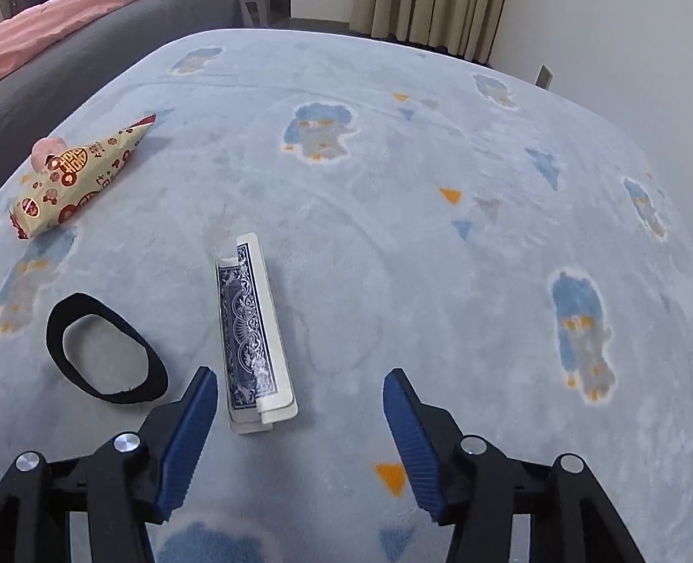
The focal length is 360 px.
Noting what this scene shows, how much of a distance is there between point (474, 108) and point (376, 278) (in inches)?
9.33

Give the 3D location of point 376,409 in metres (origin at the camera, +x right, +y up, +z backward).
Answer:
(0.014, -0.054, -0.146)

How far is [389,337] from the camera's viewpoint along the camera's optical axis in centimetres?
16.5

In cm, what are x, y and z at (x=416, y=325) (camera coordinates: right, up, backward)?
(3.4, -2.1, -17.0)

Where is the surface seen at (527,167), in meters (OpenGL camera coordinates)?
(0.154, 0.094, -0.261)

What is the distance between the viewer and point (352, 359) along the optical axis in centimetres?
15.7

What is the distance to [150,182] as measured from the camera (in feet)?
0.676

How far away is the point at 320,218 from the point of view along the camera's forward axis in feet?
0.660

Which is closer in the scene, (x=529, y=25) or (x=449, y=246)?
(x=449, y=246)

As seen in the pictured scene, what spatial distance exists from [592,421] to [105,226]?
307mm

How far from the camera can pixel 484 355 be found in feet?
0.540

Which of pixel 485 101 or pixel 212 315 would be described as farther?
pixel 485 101

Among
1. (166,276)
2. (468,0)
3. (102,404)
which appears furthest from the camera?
(468,0)

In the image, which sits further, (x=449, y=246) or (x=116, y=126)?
(x=116, y=126)

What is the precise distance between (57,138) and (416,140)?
0.283m

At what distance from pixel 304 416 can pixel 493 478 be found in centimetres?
9.1

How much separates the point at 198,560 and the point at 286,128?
272mm

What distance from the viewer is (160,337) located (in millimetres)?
150

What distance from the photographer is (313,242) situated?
19.1 centimetres

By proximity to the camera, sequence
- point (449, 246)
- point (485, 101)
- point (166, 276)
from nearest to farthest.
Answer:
point (166, 276)
point (449, 246)
point (485, 101)

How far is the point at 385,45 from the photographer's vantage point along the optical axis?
0.381 m

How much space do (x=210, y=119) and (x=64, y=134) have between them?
0.155 m

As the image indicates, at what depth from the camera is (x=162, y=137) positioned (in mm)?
234
